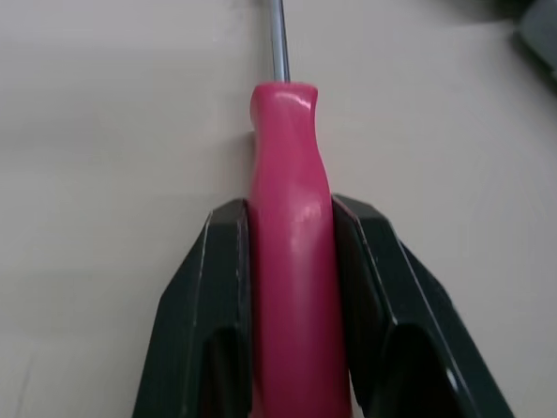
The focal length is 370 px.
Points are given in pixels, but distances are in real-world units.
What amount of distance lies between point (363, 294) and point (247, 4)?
0.411 ft

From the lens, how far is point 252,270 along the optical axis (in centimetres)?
7.9

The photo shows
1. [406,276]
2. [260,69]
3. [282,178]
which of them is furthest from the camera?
[260,69]

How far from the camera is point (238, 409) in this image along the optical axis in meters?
0.063

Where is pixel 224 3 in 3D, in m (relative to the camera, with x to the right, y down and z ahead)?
(-0.021, -0.081, 0.141)

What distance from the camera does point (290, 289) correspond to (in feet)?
0.242

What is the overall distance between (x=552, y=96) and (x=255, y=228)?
12.8cm

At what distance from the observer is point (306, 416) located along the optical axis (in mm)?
67

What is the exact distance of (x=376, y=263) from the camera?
6.4cm

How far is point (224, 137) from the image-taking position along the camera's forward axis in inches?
4.49

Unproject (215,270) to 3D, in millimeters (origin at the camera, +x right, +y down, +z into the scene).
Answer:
(-11, 11, 64)

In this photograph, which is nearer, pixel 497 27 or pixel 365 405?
pixel 365 405

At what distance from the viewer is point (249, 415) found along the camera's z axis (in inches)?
2.77

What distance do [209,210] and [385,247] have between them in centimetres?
5.3

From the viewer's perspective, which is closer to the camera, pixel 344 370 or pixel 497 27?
pixel 344 370

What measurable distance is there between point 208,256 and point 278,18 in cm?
10.7

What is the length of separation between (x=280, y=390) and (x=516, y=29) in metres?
0.162

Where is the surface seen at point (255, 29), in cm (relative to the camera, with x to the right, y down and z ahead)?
(-0.9, -6.7, 13.6)

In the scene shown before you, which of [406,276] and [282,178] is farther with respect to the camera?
[282,178]

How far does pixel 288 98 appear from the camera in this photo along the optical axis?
0.103 metres

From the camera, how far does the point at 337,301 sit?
0.075 m

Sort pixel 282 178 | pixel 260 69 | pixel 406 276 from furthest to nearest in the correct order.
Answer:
pixel 260 69 → pixel 282 178 → pixel 406 276
